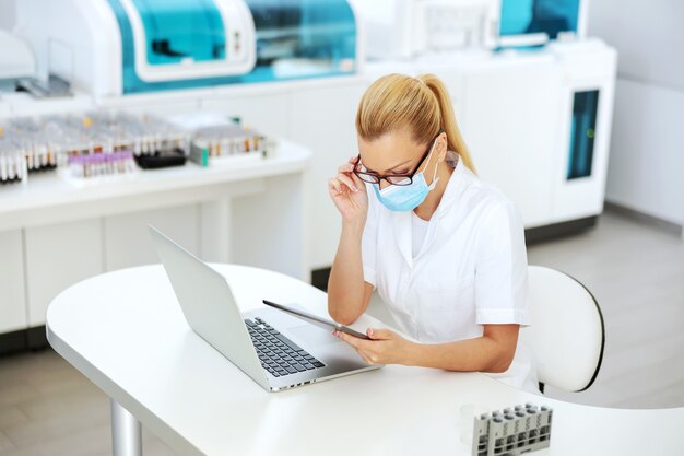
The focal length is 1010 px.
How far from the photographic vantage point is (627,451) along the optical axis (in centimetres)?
168

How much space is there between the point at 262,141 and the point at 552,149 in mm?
1859

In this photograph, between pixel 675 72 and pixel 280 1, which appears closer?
pixel 280 1

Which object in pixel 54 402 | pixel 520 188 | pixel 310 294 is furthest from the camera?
pixel 520 188

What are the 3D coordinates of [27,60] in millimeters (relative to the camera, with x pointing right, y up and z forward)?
(-1096, 583, 3531)

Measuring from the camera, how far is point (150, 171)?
328 cm

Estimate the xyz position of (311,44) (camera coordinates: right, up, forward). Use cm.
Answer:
(-12, 72, 395)

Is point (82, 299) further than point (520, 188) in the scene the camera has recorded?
No

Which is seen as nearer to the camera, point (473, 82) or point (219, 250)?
point (219, 250)

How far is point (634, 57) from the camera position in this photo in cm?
525

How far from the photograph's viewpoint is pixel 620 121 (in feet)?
17.7

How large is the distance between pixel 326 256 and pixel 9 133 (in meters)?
1.45

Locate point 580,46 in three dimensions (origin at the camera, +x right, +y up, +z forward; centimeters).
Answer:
(114, 87, 483)

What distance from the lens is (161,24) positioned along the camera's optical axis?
352cm

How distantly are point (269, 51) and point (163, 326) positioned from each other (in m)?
1.95

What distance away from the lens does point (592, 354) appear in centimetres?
218

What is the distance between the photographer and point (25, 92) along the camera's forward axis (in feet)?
11.6

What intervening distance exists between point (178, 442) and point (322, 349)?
15.5 inches

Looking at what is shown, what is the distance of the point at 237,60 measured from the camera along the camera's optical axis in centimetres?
377

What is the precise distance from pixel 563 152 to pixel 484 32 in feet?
2.36

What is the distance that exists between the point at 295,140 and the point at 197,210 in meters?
0.49

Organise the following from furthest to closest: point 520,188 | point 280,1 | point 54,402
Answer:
point 520,188 → point 280,1 → point 54,402

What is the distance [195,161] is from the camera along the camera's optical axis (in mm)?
3389
